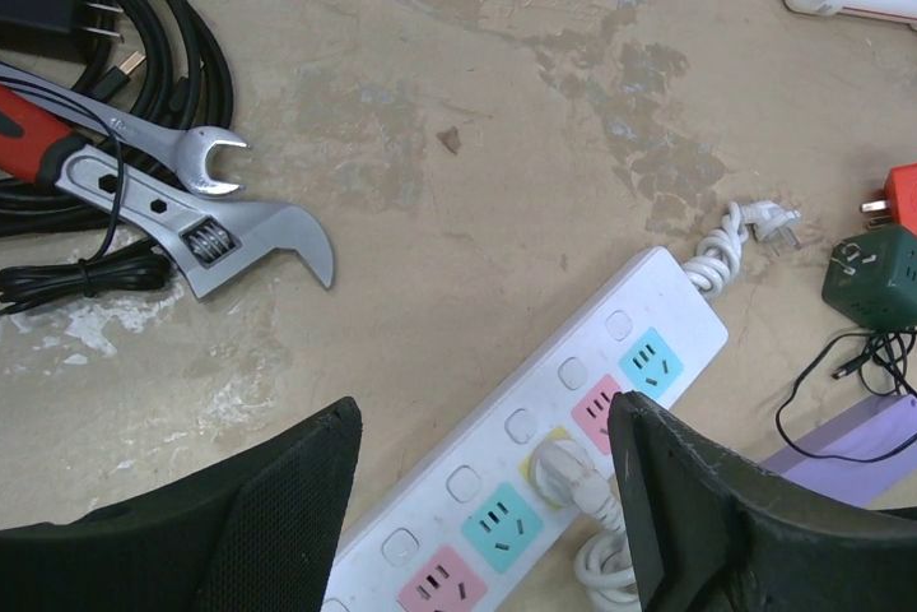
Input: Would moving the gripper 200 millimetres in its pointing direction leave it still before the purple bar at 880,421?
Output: no
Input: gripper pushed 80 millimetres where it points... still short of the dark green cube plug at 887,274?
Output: yes
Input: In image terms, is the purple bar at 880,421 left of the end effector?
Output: no
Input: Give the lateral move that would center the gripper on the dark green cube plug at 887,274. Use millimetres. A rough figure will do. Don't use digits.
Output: right two hundred sixty-six millimetres
